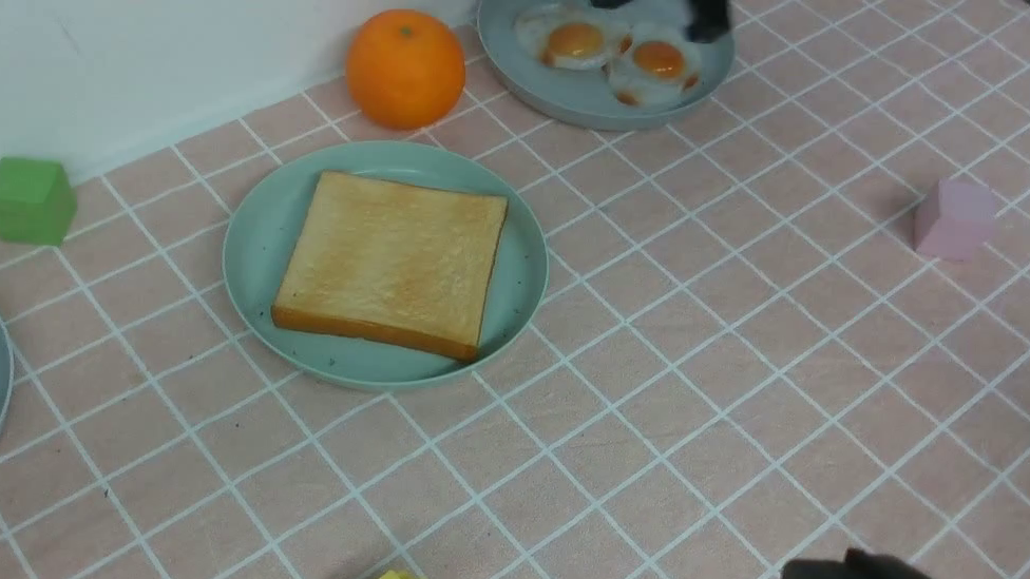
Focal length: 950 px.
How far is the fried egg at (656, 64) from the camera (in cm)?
68.6
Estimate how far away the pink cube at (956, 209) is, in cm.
62.5
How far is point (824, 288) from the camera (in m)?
0.619
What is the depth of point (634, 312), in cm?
59.3
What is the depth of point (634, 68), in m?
0.706
